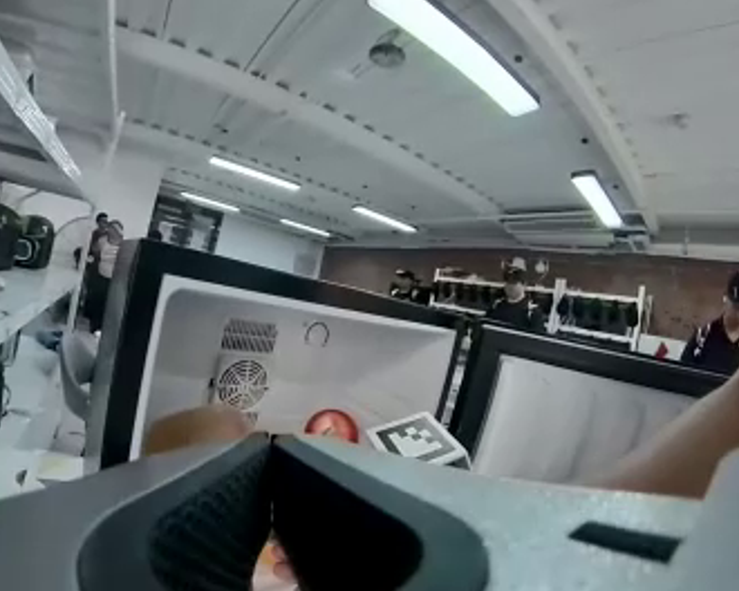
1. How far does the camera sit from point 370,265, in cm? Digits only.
502.1
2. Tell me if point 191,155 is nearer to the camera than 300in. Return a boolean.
True
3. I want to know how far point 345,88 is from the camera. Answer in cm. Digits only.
250.4
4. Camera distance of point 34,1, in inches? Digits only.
16.0
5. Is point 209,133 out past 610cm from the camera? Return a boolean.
False
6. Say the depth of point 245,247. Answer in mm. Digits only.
4169
